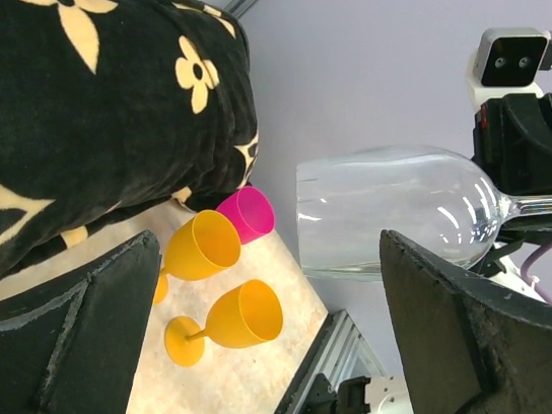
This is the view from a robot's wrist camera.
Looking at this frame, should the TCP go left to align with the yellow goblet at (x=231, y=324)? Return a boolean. True
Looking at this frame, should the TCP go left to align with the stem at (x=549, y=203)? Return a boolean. False
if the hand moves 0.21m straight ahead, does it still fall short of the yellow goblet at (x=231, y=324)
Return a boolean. False
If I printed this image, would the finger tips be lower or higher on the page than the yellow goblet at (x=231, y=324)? Higher
